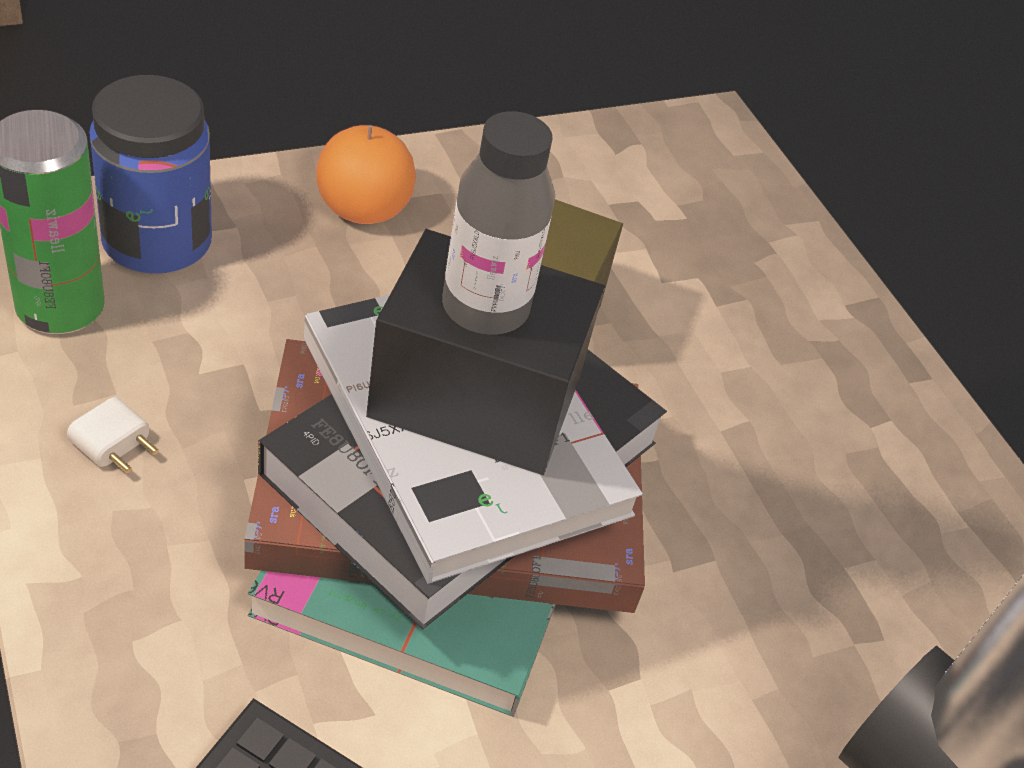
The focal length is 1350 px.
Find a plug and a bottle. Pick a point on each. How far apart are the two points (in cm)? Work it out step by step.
Plug: at (110, 433), depth ≈ 75.7 cm
Bottle: at (500, 226), depth ≈ 58.8 cm
Gap across the image ≈ 24.0 cm
Depth gap = 75.7 - 58.8 = 16.9 cm
Total distance = √(gap across the image² + depth gap²) = √(24.0² + 16.9²) = 29.4 cm
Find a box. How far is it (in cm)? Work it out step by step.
Position in the image: (480, 372)
Edges: (378, 316), (578, 381)
Size in pixels = √((578 - 378)² + (381 - 316)²) = 210 px
Physical size ≈ 10.0 cm
Distance = focal length × physical size / size in pixels = 1350 × 10.0 / 210 = 64.3 cm
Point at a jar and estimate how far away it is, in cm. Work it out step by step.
Position in the image: (152, 173)
Edges: (148, 75), (153, 272)
Size in pixels = √((153 - 148)² + (272 - 75)²) = 197 px
Physical size ≈ 12.2 cm
Distance = focal length × physical size / size in pixels = 1350 × 12.2 / 197 = 83.6 cm
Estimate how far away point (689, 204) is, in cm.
99.2
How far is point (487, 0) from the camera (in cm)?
250.1
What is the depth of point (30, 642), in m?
0.684
